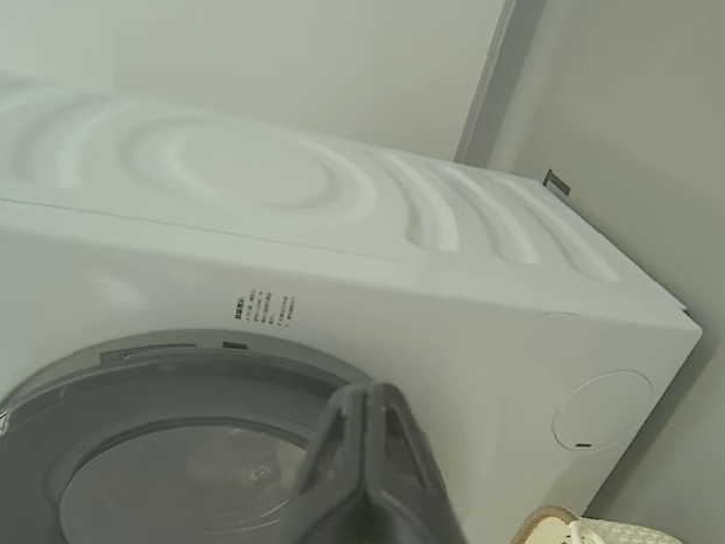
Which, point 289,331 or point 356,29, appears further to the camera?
point 356,29

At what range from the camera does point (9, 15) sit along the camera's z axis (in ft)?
2.846

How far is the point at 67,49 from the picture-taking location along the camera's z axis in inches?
35.33

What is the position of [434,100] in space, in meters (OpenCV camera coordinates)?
(0.120, -0.285, 1.009)

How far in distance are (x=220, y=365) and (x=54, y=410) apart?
110 mm

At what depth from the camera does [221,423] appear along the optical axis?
420 mm

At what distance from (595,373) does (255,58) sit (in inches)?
28.43

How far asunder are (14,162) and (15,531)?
274mm

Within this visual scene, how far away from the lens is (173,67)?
3.048 ft

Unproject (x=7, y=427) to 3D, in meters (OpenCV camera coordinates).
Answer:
(-0.233, 0.102, 0.376)

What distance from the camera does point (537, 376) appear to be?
0.461 metres

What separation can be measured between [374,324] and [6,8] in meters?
0.797

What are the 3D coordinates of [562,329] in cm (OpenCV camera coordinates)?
(15.2, 4.5, 44.0)

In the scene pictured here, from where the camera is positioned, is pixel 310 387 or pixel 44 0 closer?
pixel 310 387

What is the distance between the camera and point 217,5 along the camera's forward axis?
0.906m

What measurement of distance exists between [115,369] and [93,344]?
0.032 m

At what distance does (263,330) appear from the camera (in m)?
0.407

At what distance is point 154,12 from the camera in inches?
35.31

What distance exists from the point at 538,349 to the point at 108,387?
0.309 metres

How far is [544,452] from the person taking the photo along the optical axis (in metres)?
0.511
